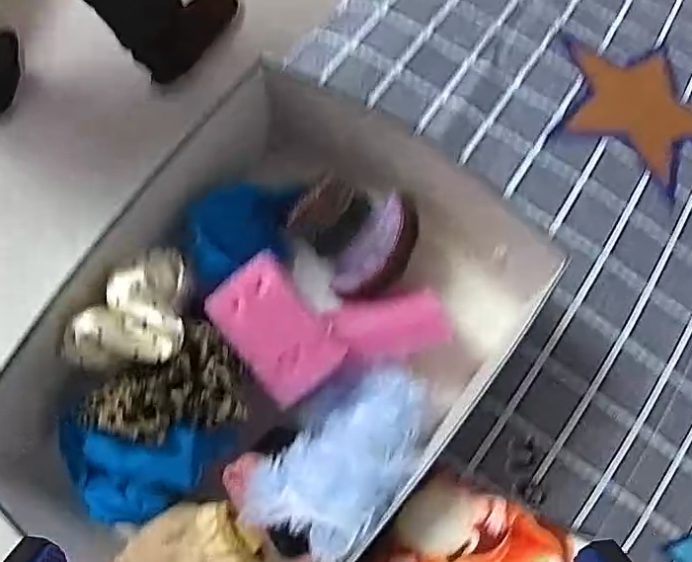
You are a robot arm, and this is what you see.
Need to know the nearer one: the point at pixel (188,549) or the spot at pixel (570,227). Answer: the point at pixel (188,549)
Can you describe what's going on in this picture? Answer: An open box holding a jumble of soft and colourful items, including blue fabric, leopard-print cloth and something fluffy, is seen from above. It sits beside a checked cloth with a star-shaped piece on it, and more colourful items lie near the bottom edge. The picture is rather blurry.
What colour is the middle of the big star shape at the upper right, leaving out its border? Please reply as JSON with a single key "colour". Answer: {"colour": "orange-brown"}
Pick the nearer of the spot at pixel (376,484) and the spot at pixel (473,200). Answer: the spot at pixel (376,484)
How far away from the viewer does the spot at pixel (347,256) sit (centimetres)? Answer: ~35.1 centimeters
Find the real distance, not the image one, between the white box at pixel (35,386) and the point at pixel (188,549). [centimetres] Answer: ~12.7 centimeters
